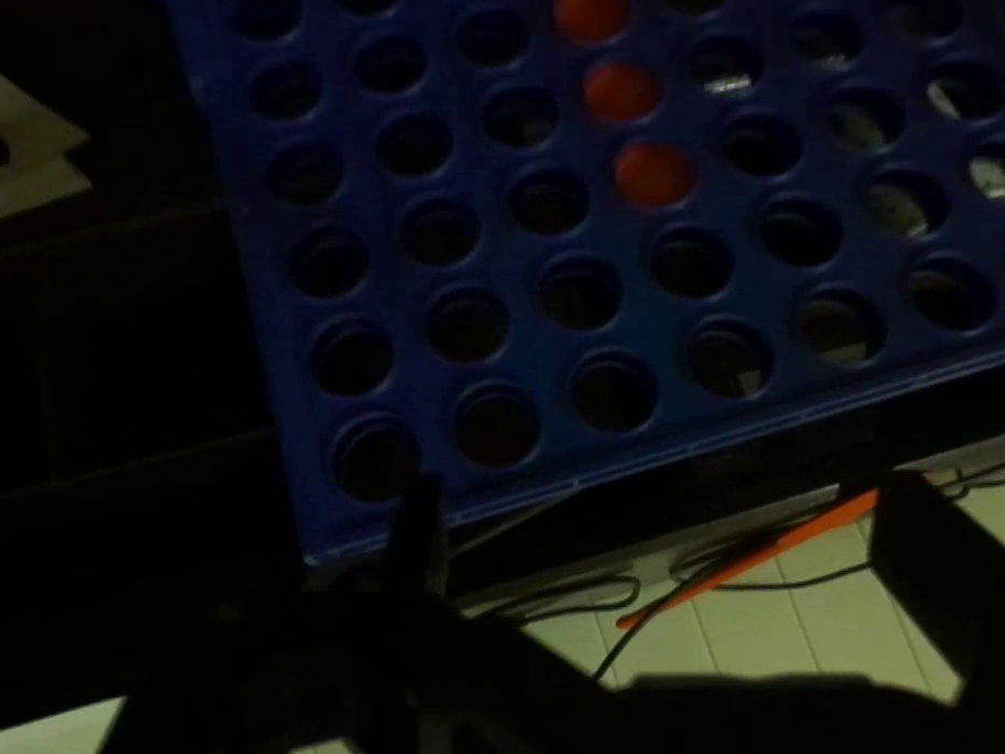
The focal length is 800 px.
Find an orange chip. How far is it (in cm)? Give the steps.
Position in the image: (654, 175)
Edges: (614, 175), (693, 175)
Size in pixels = 693 - 614 = 79 px
Physical size ~ 2.5 cm
Distance from the camera = focal length * physical size / size in pixels = 800 * 2.5 / 79 = 25.3 cm
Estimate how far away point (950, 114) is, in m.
0.257
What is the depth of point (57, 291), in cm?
44.9
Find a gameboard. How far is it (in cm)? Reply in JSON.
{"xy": [622, 233], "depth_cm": 24.4}
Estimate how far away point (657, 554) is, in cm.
41.3
